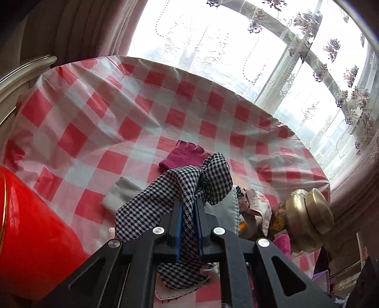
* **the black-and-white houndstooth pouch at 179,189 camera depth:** 0.122 meters.
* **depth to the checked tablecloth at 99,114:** 0.276 meters.
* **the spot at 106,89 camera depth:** 0.290 meters.
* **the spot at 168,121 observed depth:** 0.431 meters.
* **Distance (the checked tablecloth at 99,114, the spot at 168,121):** 0.211 meters.
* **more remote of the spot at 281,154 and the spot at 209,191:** The spot at 281,154.
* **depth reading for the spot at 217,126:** 0.479 meters.
